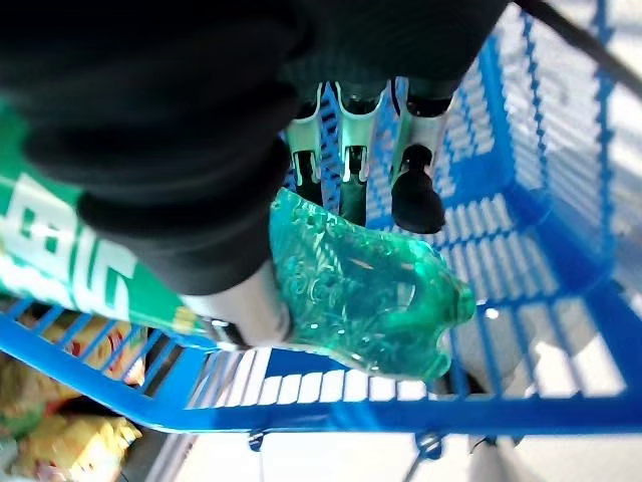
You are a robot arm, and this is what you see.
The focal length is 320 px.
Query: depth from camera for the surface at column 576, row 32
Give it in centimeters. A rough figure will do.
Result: 11 cm
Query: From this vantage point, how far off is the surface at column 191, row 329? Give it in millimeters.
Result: 102 mm
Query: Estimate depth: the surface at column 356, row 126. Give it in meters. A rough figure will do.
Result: 0.15 m
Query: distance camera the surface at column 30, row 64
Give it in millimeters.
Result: 37 mm
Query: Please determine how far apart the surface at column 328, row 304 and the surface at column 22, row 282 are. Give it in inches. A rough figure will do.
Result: 4 in
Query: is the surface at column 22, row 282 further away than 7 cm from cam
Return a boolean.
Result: true
